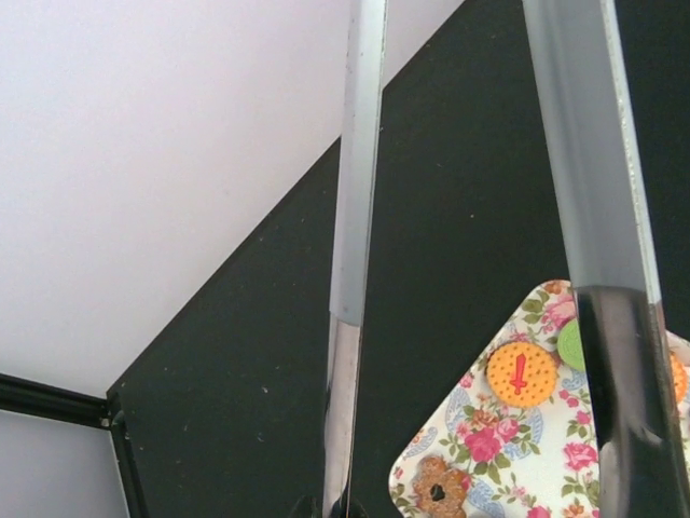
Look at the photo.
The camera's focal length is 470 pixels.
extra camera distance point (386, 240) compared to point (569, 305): 12.6 cm
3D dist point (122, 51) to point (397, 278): 34.0 cm
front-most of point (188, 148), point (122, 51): point (122, 51)
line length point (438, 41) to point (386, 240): 27.6 cm
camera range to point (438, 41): 58.0 cm
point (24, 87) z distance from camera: 41.2 cm
